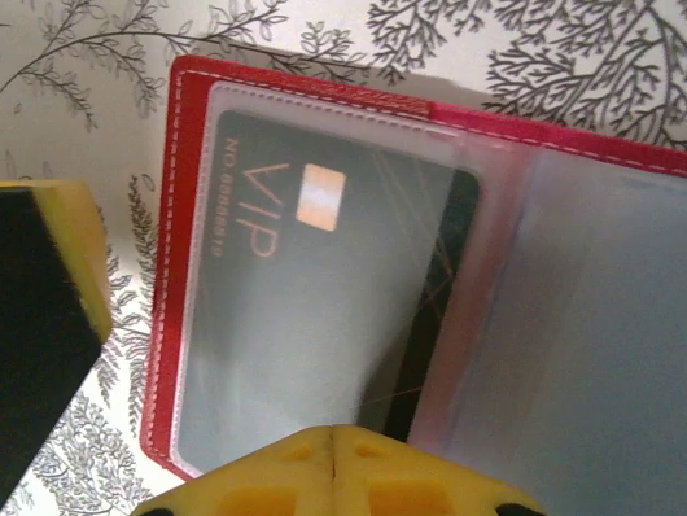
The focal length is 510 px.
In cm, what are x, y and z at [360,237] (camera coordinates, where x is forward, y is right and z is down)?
(9.5, 0.3, -0.4)

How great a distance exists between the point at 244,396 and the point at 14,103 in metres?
0.113

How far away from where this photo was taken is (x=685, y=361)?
75 mm

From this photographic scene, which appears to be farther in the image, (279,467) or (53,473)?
(53,473)

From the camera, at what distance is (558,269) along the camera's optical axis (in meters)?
0.081

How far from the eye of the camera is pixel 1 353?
80 mm

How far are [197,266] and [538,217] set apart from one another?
74mm

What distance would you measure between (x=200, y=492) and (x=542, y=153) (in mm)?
70

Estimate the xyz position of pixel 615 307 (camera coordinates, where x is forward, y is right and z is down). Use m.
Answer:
(0.078, 0.041, 0.008)

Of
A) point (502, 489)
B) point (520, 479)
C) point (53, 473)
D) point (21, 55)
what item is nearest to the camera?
point (502, 489)

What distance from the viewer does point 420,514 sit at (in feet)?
0.239

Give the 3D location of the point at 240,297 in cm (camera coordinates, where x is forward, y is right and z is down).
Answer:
(11.1, -2.3, 0.9)

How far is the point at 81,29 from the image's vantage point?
0.419 ft

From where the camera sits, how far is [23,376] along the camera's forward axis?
84mm

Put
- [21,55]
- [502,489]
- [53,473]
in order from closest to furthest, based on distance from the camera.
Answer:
1. [502,489]
2. [21,55]
3. [53,473]

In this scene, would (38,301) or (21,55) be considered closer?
(38,301)

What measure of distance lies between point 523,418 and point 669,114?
0.053 meters

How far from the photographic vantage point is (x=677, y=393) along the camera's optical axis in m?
0.076

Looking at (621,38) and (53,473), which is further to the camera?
(53,473)

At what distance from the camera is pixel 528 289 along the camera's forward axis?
0.083 m

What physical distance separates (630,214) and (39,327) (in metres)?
0.097

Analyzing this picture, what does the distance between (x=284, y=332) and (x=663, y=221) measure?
71 millimetres

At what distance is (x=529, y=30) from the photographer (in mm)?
80
